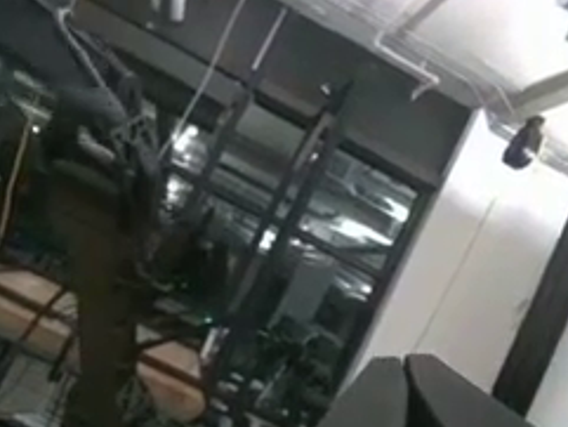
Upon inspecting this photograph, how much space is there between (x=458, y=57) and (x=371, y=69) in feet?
2.286

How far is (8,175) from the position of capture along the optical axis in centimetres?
465.1

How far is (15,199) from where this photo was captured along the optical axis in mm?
4613

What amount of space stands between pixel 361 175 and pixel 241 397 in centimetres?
251.8

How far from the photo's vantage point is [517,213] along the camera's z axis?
518.5 centimetres

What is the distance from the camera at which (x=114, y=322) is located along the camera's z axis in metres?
0.652

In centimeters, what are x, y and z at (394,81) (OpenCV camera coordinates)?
(79.3, -93.0, 542.2)

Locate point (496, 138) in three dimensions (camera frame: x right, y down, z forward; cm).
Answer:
(149.4, -52.6, 529.5)

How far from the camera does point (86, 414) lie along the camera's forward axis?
28.26 inches

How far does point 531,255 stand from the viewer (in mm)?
5122

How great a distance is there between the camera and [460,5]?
4.346m

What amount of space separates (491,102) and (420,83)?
0.516 meters

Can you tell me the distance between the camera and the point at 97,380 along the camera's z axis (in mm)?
696

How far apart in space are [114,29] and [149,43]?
0.790 feet

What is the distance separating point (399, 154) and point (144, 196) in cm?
486.2

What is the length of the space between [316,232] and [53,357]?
3372 mm

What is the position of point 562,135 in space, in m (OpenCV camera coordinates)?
(1.859, -0.518, 4.995)

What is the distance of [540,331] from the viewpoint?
81.6 cm
